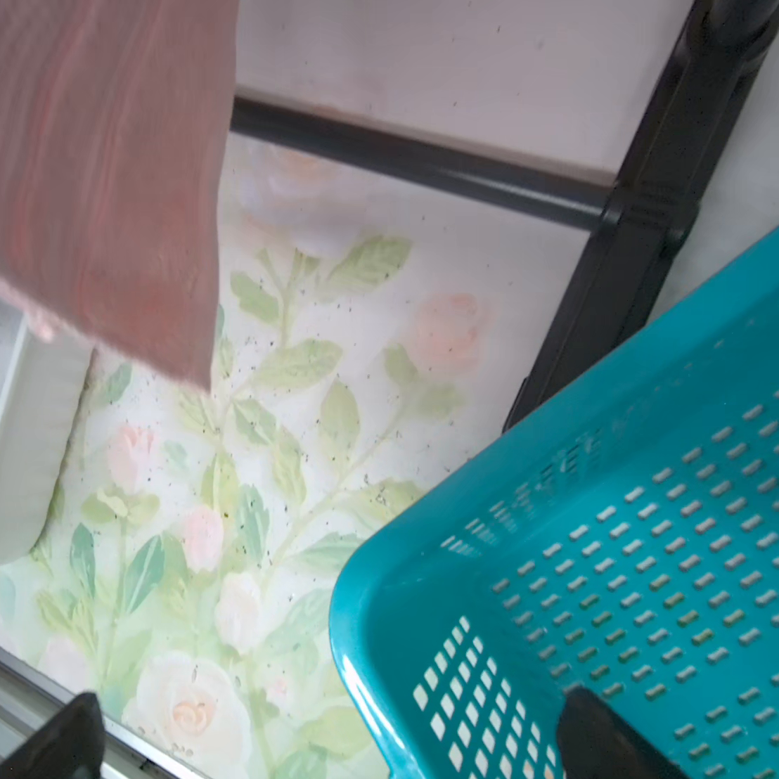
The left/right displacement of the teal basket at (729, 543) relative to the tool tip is 18.4 cm to the right.
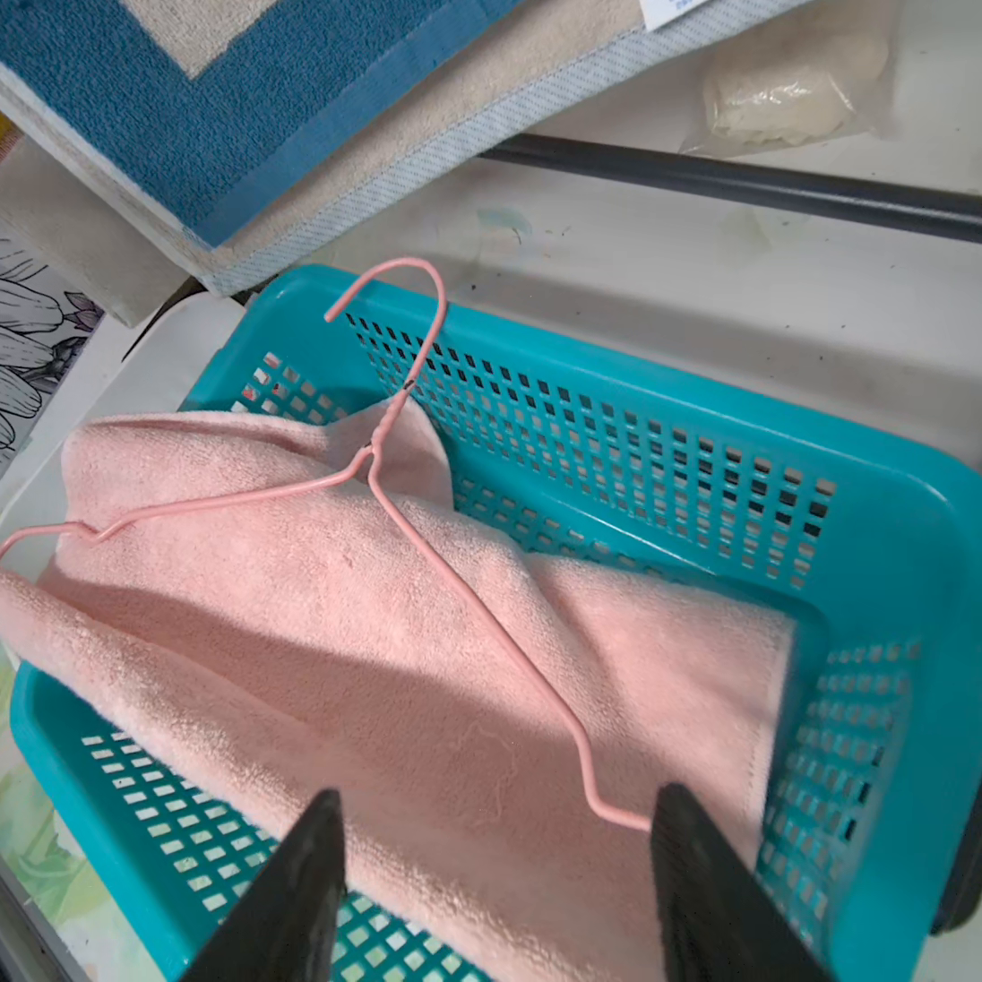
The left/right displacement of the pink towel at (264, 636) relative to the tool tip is 11.5 cm to the left.
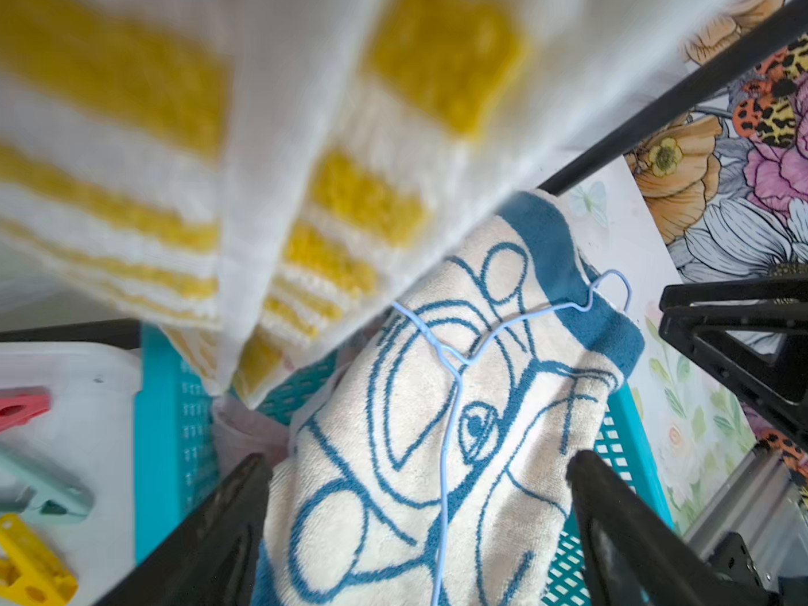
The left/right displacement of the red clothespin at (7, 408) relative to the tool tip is 24.7 cm to the left.
